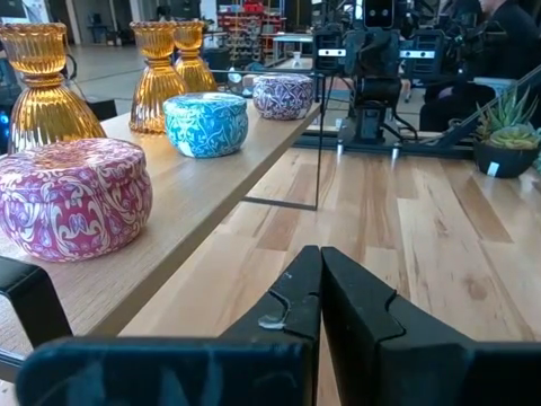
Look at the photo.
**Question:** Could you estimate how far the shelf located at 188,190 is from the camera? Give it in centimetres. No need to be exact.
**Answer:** 23 cm

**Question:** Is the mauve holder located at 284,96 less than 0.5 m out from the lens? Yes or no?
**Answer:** yes

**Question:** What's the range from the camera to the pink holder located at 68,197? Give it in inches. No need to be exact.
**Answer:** 6 in

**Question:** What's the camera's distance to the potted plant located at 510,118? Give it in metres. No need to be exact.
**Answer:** 0.60 m

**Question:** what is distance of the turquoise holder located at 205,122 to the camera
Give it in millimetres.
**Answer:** 266 mm

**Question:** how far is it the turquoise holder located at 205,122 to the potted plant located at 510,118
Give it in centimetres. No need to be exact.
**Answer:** 57 cm

